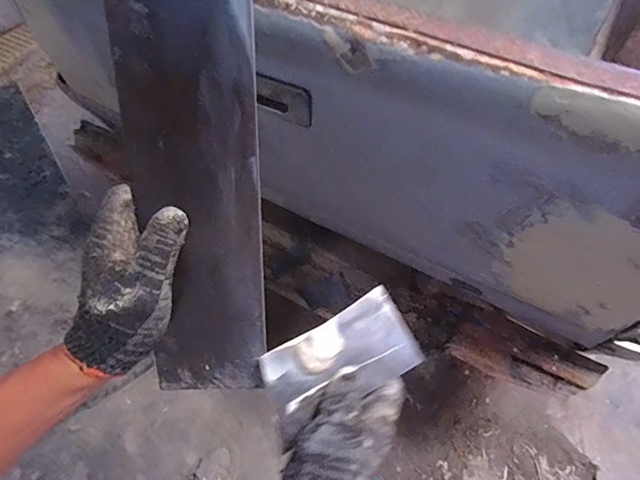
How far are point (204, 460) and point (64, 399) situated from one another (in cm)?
110.1

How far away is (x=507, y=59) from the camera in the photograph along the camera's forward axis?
1.549 feet

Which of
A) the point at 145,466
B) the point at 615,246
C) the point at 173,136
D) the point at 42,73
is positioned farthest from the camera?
the point at 42,73

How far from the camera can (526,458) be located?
53.00 inches

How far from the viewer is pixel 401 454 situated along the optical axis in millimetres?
1355

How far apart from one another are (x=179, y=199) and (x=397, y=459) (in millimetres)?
1325

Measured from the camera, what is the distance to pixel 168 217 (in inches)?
11.41

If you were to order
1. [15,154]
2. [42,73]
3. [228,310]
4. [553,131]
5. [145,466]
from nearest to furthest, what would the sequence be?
[228,310] < [553,131] < [145,466] < [15,154] < [42,73]

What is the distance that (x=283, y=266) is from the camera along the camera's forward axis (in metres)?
1.22

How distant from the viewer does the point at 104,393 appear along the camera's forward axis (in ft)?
4.34

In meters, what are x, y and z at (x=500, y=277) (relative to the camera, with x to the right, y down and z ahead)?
(0.315, 0.066, 0.747)

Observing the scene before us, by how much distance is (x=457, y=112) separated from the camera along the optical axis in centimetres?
58.5

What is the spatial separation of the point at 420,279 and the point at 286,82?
1.979ft

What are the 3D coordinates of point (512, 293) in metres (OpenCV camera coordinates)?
(0.349, 0.098, 0.775)

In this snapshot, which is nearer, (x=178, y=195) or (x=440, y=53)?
(x=178, y=195)

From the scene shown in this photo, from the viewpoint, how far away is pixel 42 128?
1968mm

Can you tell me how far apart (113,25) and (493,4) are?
51.40 inches

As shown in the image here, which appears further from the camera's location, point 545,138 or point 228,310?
point 545,138

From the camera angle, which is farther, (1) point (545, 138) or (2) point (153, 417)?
(2) point (153, 417)

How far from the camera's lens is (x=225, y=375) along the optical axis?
35.0 centimetres

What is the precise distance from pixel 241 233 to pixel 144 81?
11.7 centimetres

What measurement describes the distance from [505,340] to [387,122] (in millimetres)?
535

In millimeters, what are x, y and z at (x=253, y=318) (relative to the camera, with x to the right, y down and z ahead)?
(-52, 61, 335)
